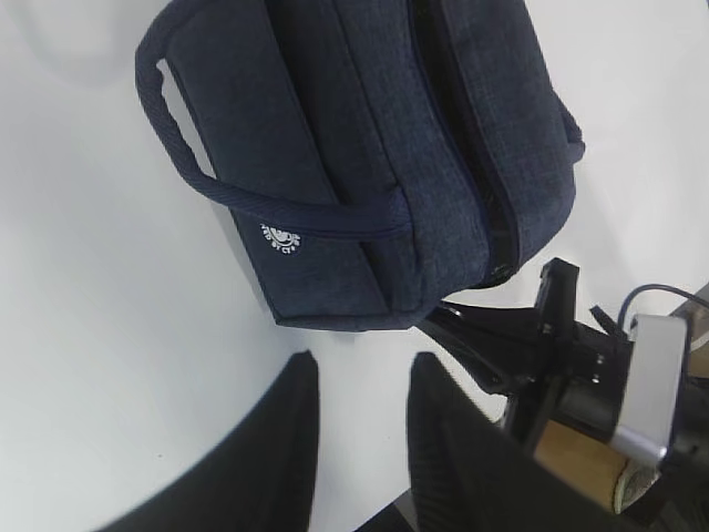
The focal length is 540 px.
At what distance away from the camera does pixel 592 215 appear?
0.56 m

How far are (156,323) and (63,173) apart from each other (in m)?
0.11

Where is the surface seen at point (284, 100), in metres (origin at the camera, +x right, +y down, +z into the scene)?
(-0.032, -0.068, 0.250)

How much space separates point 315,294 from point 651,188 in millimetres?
466

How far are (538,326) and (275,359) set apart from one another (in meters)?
0.18

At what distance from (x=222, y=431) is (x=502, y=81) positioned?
279 mm

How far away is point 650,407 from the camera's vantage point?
0.28m

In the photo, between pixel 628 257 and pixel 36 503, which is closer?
pixel 36 503

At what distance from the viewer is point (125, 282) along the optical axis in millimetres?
345

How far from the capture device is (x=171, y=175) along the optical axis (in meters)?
0.36

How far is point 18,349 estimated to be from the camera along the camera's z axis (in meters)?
0.32

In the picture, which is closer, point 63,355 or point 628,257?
point 63,355

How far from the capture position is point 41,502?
0.32 metres

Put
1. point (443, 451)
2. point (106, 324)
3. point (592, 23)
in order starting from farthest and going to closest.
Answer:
point (592, 23) → point (106, 324) → point (443, 451)

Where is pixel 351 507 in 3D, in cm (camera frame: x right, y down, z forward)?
(-0.2, 19.4, 41.0)

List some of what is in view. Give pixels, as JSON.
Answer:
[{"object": "round white logo", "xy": [283, 239]}]

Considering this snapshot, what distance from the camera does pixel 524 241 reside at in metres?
0.29

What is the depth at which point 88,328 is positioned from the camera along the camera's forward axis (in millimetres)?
333
